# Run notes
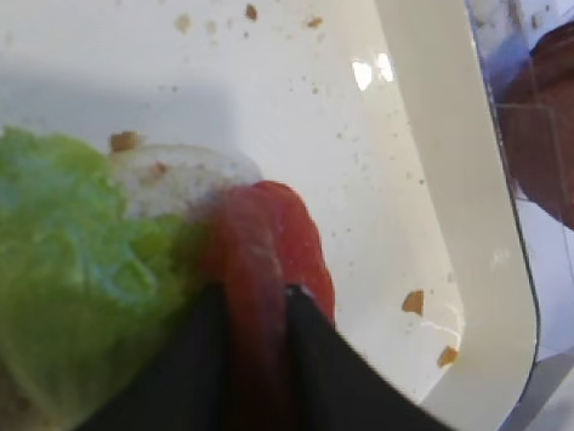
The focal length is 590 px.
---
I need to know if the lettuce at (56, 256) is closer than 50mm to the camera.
No.
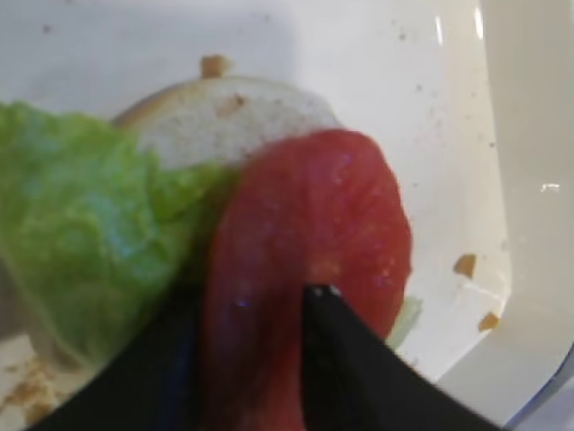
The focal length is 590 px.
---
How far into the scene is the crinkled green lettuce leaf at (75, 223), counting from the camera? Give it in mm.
98mm.
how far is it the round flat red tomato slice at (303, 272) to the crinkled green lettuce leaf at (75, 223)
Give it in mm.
47mm.
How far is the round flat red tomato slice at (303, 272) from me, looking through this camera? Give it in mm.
122mm.
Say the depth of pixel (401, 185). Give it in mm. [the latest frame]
181mm.
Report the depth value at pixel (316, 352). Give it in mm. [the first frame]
89mm.
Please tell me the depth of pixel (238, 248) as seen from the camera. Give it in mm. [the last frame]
110mm.
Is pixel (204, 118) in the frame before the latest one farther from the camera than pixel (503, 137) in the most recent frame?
No.
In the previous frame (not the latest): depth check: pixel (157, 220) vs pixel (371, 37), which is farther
Pixel (371, 37).
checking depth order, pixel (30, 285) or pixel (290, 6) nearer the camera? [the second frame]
Pixel (30, 285).
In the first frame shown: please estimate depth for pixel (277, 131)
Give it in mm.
160mm.
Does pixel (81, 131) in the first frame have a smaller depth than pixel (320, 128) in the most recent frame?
Yes.
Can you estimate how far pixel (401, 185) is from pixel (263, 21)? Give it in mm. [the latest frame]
70mm.
